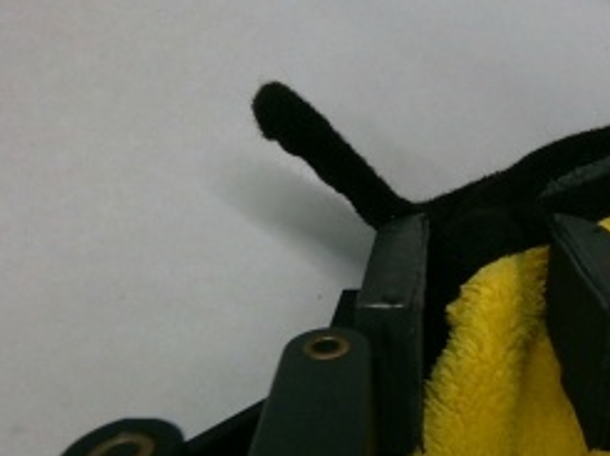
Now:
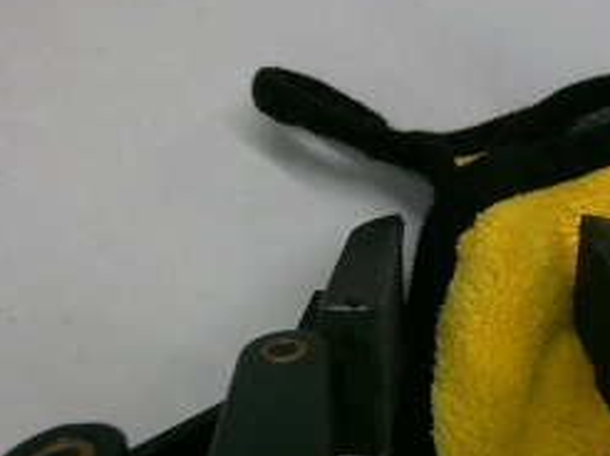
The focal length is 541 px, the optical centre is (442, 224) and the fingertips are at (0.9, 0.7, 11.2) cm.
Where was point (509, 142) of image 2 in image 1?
[480, 213]
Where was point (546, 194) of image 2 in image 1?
[522, 259]
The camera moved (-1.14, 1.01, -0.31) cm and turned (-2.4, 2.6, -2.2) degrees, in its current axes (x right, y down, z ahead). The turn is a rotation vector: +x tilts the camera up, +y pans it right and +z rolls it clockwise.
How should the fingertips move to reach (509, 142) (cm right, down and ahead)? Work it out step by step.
Same point in image 1: (480, 213)
Lens distortion: small
With the camera's turn undone = (480, 213) rotated by (2.4, -2.6, 2.2) degrees = (456, 191)
Disparity in x = 456 - 509 = -53 px
Pixels from centre = 456 - 442 = 14 px
Depth = (focal length × move right - pixels from centre × move ahead) / disparity = (541 × (-1.14) - 14 × (-0.31)) / (-53) = (-616.74 - (-4.34)) / (-53) = -612.4 / (-53) = 11.6 cm
Right of the camera = (x - centre x) × depth / focal length = (509 - 442) × 11.6 / 541 = 1.4 cm
Down from the camera = (y - centre y) × depth / focal length = (142 - 224) × 11.6 / 541 = -1.8 cm
From the fingertips = (right, down, depth) - fingertips = (1.4, -1.8, 11.6) - (0.9, 0.7, 11.2) = (0.5, -2.5, 0.4) cm
Would closing now pinch that exact spot? no
